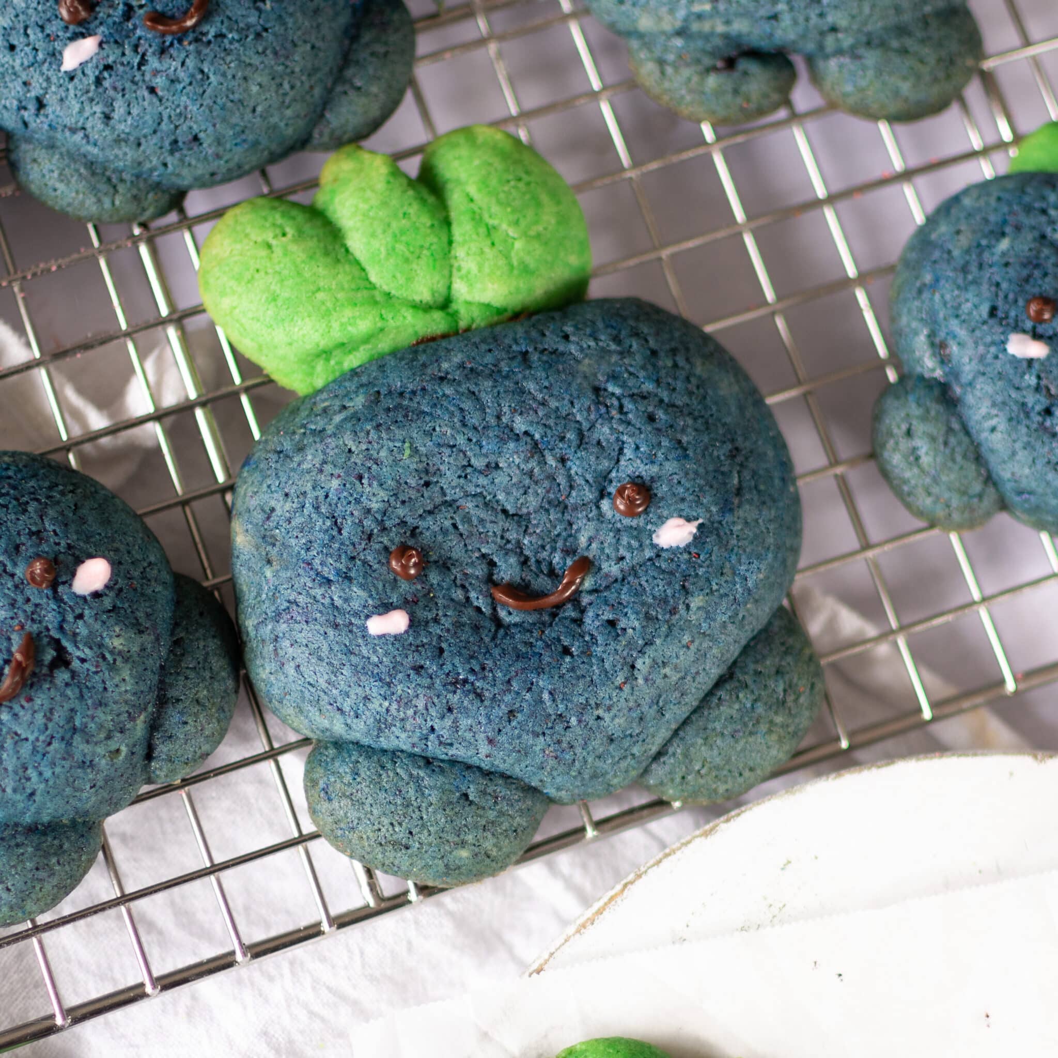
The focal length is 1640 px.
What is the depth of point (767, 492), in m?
0.206
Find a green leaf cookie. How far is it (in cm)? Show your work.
Location: (395, 256)
Edges: (205, 304), (580, 208)
Size in the image = sqrt((580 - 205)**2 + (304 - 208)**2) = 387 px
Actual size ~ 4.8 cm
Depth = focal length * actual size / size in the image = 1640 * 4.8 / 387 = 20.3 cm
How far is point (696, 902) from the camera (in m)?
0.217
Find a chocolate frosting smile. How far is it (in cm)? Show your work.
Location: (546, 600)
Edges: (499, 604), (590, 567)
Size in the image = sqrt((590 - 499)**2 + (604 - 567)**2) = 98 px
Actual size ~ 1.2 cm
Depth = focal length * actual size / size in the image = 1640 * 1.2 / 98 = 20.1 cm
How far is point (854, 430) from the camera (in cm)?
24.7
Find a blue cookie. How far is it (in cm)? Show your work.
Location: (495, 533)
Edges: (262, 694), (770, 419)
Size in the image = sqrt((770 - 262)**2 + (694 - 419)**2) = 578 px
Actual size ~ 7.1 cm
Depth = focal length * actual size / size in the image = 1640 * 7.1 / 578 = 20.1 cm
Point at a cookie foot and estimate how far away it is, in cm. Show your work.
Location: (419, 811)
Edges: (305, 788), (531, 837)
Size in the image = sqrt((531 - 305)**2 + (837 - 788)**2) = 231 px
Actual size ~ 2.9 cm
Depth = focal length * actual size / size in the image = 1640 * 2.9 / 231 = 20.6 cm
